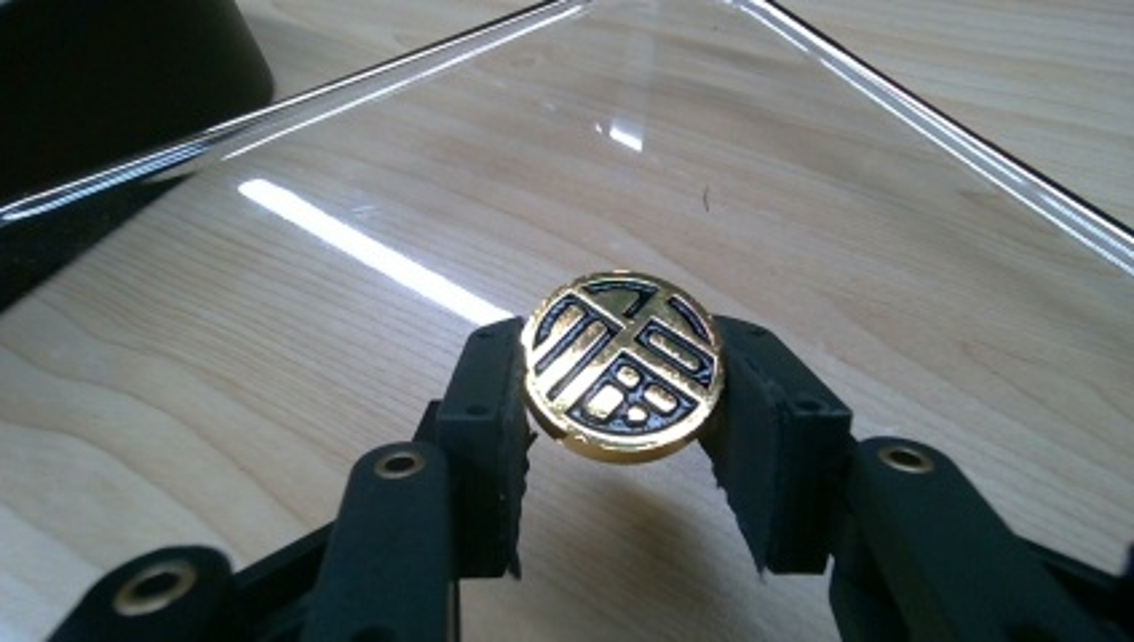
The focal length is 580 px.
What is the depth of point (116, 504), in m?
0.132
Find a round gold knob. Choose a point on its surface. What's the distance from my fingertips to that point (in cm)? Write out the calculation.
Where the fingertips would meet: at (612, 354), depth ≈ 11.2 cm
Round gold knob: at (624, 381), depth ≈ 8.7 cm
Forward = object depth - fingertip depth = 8.7 - 11.2 = -2.5 cm
Right of the fingertips ≈ 0.0 cm
Down from the fingertips ≈ 0.3 cm
Straight-line distance = sqrt(forward^2 + right^2 + down^2) = sqrt((-2.5)^2 + 0.0^2 + 0.3^2) = 2.5 cm
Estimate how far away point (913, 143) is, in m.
0.185
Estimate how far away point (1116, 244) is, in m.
0.156
